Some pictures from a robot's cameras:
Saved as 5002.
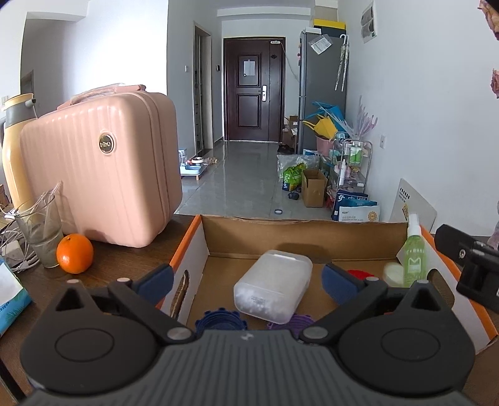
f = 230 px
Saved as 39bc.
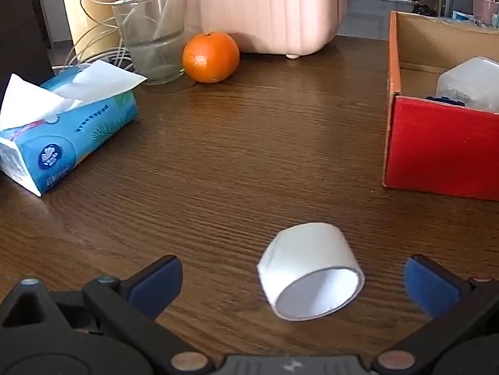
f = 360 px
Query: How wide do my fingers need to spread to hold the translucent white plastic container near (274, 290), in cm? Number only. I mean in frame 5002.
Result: 7.0
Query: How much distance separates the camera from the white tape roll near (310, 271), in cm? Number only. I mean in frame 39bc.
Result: 13.8
